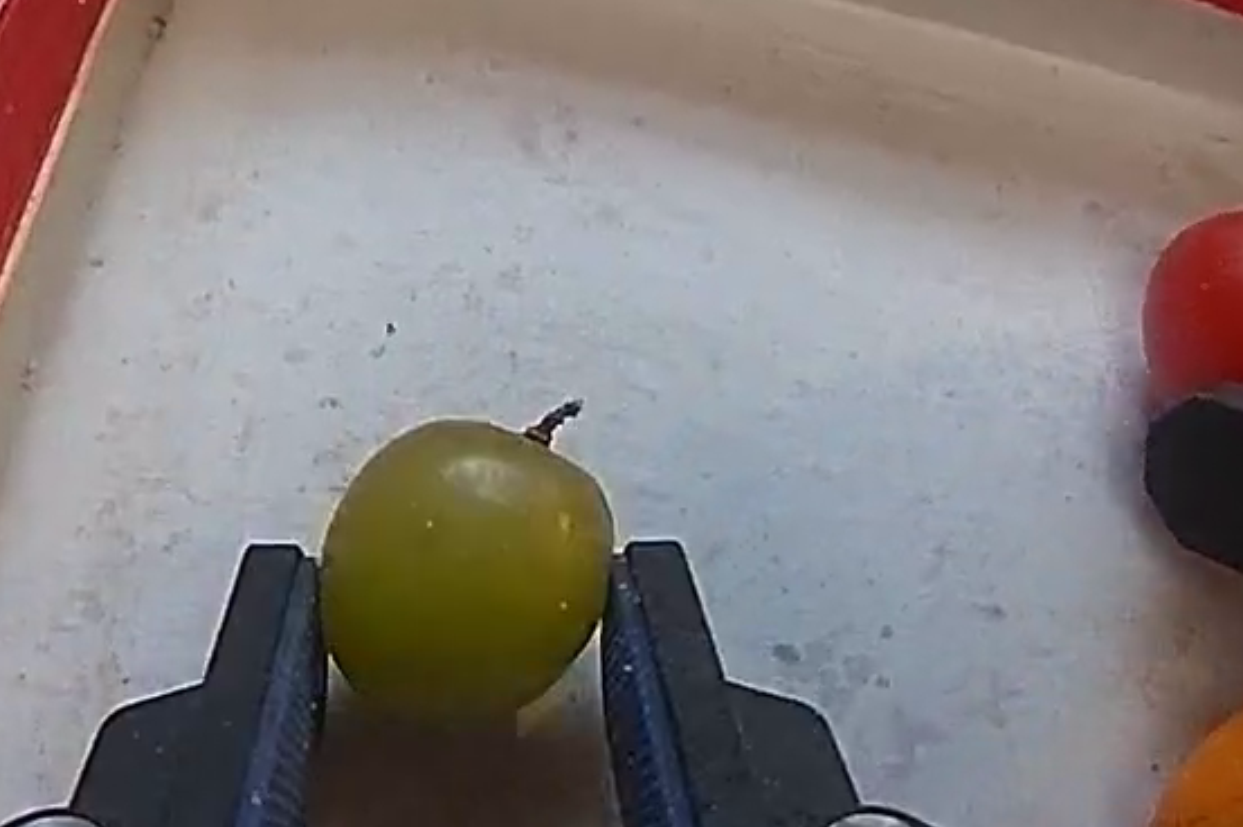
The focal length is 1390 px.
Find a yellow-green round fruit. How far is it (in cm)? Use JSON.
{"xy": [470, 544], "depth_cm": 11.1}
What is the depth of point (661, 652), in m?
0.101
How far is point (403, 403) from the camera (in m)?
0.143
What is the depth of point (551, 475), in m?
0.117
